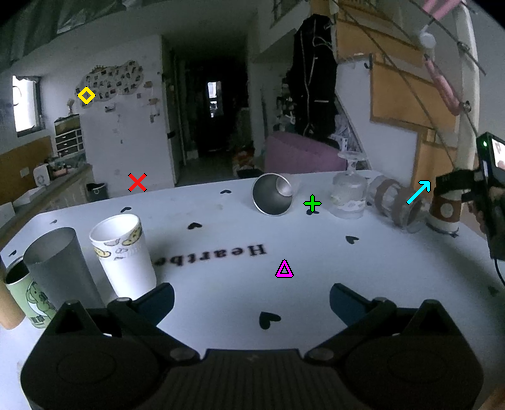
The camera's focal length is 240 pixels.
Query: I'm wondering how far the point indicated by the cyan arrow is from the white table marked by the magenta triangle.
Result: 57.9 centimetres.
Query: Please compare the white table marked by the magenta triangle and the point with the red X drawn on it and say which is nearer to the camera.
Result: The white table marked by the magenta triangle.
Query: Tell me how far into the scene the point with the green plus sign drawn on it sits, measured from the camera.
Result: 49.7 centimetres.
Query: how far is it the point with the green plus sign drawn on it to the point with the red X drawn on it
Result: 275.3 centimetres.
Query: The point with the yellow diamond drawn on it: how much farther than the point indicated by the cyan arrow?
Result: 140.6 centimetres.
